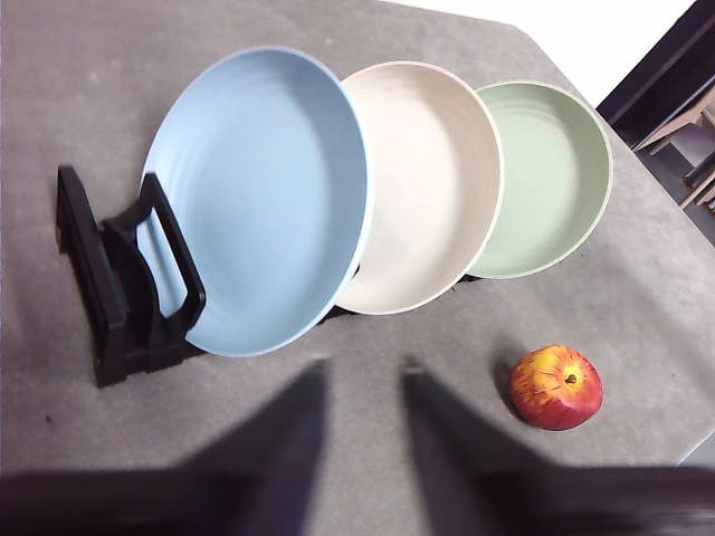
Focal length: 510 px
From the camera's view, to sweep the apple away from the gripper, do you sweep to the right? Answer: Yes
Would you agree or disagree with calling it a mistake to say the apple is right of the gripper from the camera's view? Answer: Disagree
